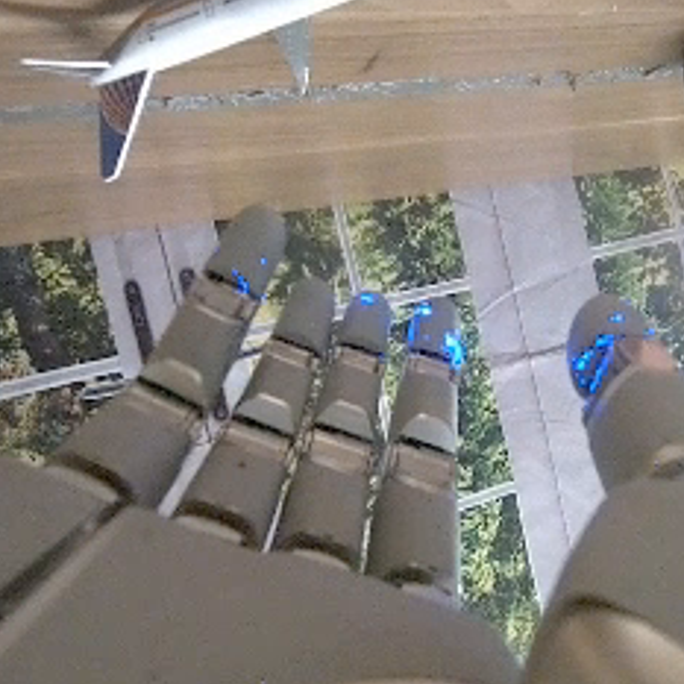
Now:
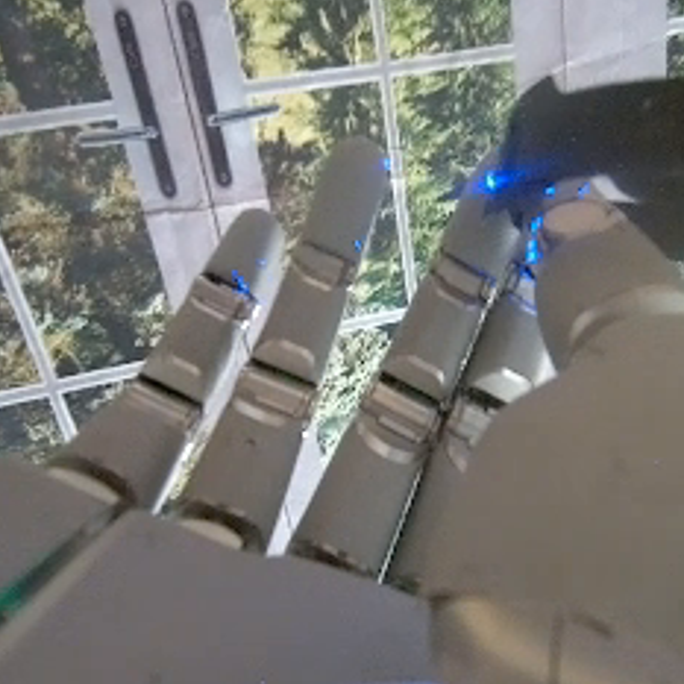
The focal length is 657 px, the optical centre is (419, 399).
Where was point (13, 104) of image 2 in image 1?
[24, 368]
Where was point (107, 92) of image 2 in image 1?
[113, 349]
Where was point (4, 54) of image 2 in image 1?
[20, 326]
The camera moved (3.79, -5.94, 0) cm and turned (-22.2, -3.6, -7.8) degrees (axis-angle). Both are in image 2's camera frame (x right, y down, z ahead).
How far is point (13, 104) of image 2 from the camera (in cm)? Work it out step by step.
Match in image 1: (24, 368)
Lens distortion: small, but non-square pixels can throw off triangulation
Depth: about 48.6 cm
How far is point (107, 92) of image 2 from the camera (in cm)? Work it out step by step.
Match in image 1: (113, 349)
Lens distortion: small, but non-square pixels can throw off triangulation
Depth: about 49.6 cm
